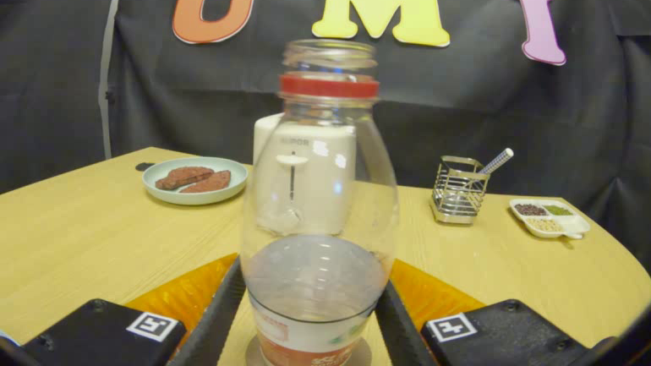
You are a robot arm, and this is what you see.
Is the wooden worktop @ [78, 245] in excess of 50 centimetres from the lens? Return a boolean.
False
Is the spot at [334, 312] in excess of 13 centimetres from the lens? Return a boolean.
False
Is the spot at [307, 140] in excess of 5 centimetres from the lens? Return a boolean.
True
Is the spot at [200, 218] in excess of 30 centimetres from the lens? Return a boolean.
True
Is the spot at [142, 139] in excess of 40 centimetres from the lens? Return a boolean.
True
